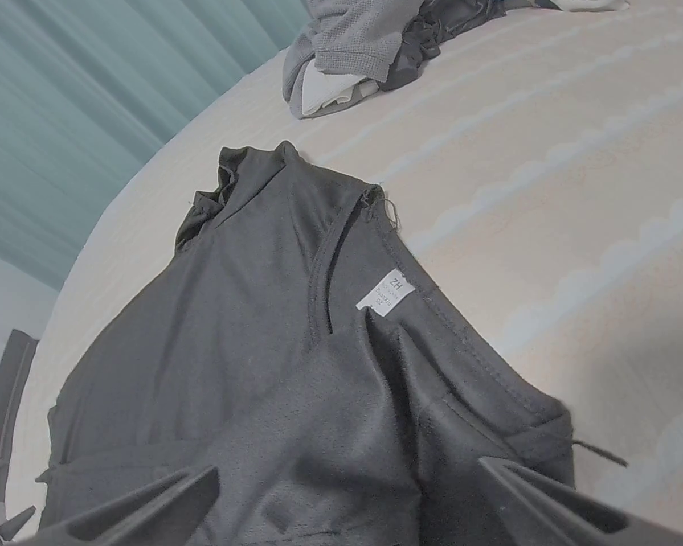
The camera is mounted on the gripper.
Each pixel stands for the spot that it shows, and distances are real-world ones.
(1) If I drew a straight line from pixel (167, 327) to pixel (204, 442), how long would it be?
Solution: 0.150 m
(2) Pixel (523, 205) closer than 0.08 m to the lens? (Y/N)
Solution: N
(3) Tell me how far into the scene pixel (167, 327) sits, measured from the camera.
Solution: 0.268 m
